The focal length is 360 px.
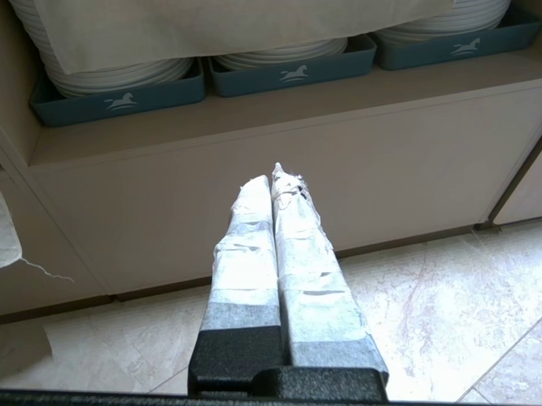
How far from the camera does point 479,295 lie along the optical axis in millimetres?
748

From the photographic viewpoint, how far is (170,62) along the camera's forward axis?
0.527 metres

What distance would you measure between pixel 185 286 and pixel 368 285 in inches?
15.23

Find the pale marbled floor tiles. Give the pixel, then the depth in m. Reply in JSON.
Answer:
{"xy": [470, 292], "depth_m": 0.753}

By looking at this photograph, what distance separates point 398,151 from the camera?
1.969 ft

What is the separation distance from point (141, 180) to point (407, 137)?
1.348 feet

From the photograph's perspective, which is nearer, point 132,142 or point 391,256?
point 132,142

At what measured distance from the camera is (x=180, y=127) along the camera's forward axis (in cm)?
51.4

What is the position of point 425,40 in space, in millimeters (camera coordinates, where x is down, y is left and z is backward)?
(-244, -231, -567)

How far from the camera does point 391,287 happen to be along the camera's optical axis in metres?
0.769

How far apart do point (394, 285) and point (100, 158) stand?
0.611 metres

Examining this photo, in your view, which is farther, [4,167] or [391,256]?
[391,256]

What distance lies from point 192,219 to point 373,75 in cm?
37.0

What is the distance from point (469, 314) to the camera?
2.372 ft

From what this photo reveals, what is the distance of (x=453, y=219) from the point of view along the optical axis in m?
0.782

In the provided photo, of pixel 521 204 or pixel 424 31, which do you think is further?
pixel 521 204

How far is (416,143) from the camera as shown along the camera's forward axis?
0.597 meters

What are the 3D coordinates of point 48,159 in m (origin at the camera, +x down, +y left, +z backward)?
(-0.060, 0.307, -0.480)
